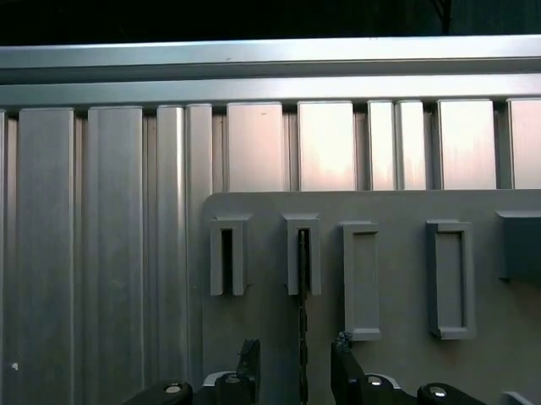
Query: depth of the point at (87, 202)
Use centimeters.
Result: About 18.7 cm from the camera.
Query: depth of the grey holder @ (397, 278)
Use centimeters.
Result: About 17.8 cm from the camera.
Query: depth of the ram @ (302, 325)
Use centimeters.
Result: About 16.3 cm from the camera.
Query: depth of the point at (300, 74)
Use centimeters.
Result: About 19.0 cm from the camera.
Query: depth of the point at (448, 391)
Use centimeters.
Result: About 10.5 cm from the camera.
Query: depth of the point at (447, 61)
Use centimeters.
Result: About 18.9 cm from the camera.
